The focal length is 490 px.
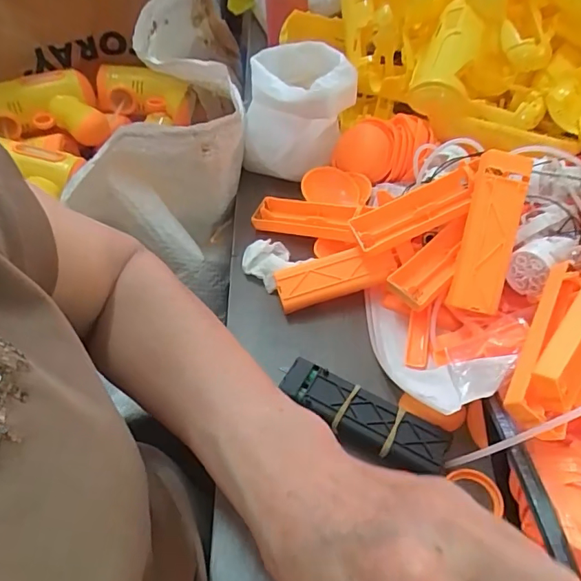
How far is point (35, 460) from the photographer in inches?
6.37

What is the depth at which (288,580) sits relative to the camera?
0.575ft

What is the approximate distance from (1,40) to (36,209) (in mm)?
464

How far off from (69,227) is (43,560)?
0.182 metres

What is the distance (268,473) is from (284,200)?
0.291 metres

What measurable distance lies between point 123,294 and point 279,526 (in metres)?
0.158

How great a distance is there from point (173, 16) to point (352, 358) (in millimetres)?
436

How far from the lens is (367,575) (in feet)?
0.515

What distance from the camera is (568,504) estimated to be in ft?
0.789

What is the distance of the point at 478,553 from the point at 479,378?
0.151 meters

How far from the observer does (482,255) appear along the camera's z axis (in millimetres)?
333

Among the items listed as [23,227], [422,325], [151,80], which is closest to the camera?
[23,227]

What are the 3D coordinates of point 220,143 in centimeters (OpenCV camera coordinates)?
(-5.8, -12.2, 40.9)

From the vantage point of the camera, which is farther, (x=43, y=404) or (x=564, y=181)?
(x=564, y=181)

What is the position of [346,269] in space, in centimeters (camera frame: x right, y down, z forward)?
(4.3, -1.6, 37.9)

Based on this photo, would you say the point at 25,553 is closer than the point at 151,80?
Yes

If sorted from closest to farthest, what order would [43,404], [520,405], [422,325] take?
[43,404], [520,405], [422,325]

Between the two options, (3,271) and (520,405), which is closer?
(3,271)

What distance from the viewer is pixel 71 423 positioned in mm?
181

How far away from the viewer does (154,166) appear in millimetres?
422

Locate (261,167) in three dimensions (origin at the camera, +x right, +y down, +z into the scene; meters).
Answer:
(-0.029, -0.123, 0.491)

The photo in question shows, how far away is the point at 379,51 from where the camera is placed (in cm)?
51.2

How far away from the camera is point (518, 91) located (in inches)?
18.63
